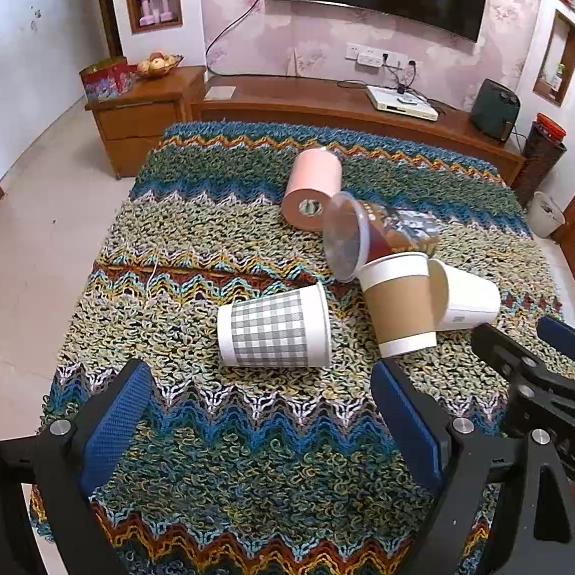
* **length (the grey checked paper cup @ (274, 327)):** 8.5 centimeters
* **the grey checked paper cup @ (274, 327) aperture needed:** 5.7 centimeters
* **the grey checked paper cup @ (274, 327) observed depth:** 22.3 centimeters
* **viewer distance to the knitted zigzag cloth @ (257, 445):** 23.1 centimeters
* **the pink cup @ (312, 182) or the white cup @ (464, 297) in front:** the white cup
* **distance between the knitted zigzag cloth @ (257, 445) and the brown-sleeved cup @ (399, 302):** 16.9 centimeters
